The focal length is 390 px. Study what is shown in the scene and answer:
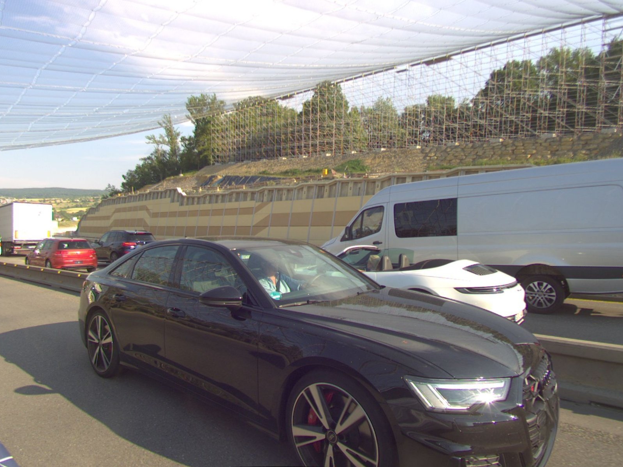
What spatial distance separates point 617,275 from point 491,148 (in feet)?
227

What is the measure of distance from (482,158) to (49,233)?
64.5m

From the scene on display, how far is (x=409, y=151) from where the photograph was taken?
7860 cm

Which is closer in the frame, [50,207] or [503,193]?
[503,193]

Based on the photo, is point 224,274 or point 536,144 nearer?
point 224,274

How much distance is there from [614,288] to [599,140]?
65.7 m

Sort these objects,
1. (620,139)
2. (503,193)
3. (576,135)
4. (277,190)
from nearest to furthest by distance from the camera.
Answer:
(503,193) → (620,139) → (576,135) → (277,190)

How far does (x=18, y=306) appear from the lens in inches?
305

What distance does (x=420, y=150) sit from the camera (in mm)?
77759

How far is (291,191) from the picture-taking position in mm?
73715

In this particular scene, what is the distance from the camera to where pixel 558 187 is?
24.0 feet

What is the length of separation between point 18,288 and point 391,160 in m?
73.8

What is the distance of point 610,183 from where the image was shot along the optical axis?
22.5 feet

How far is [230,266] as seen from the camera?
500cm

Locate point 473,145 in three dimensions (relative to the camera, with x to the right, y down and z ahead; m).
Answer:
(28.47, -15.11, 71.22)

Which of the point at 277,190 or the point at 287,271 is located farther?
the point at 277,190

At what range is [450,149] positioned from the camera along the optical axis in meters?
73.9

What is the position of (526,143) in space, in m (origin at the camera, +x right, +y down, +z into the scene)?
(34.72, -14.27, 65.91)

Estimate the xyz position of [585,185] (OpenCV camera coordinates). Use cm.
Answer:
(470, -81, 708)

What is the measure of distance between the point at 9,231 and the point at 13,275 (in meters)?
18.6

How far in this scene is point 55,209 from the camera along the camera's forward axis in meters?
29.1

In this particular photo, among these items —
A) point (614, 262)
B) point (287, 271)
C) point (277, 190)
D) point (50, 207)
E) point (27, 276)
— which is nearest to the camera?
point (287, 271)

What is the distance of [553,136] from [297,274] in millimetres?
72147
